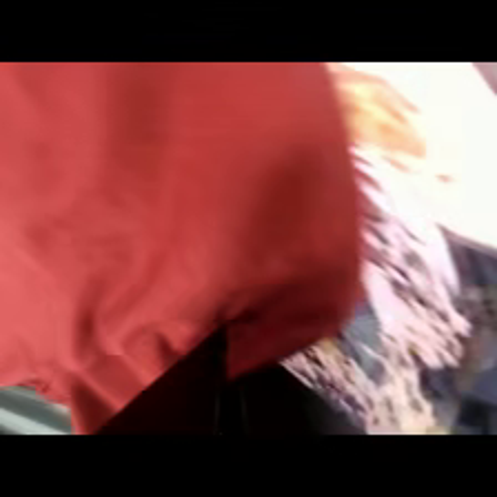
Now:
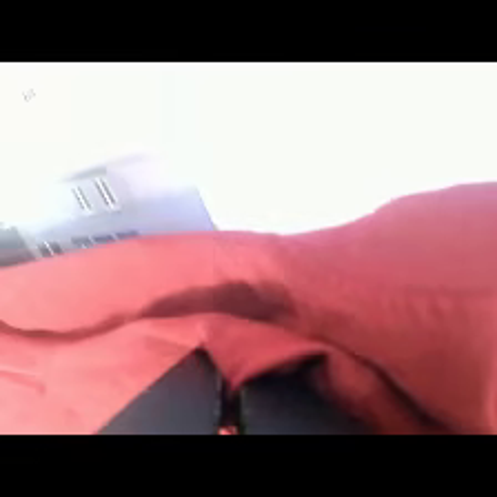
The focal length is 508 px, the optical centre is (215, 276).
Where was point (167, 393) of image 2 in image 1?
on the gripper
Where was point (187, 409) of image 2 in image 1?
on the gripper
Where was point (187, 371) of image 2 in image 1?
on the gripper
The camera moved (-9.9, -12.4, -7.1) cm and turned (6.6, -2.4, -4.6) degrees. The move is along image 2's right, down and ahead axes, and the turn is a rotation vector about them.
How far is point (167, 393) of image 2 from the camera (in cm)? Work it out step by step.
Same point in image 1: it moves with the camera, so can't triangulate
Depth by eye ≈ 11.5 cm
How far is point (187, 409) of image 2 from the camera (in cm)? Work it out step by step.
Same point in image 1: it moves with the camera, so can't triangulate
Depth by eye ≈ 10.8 cm
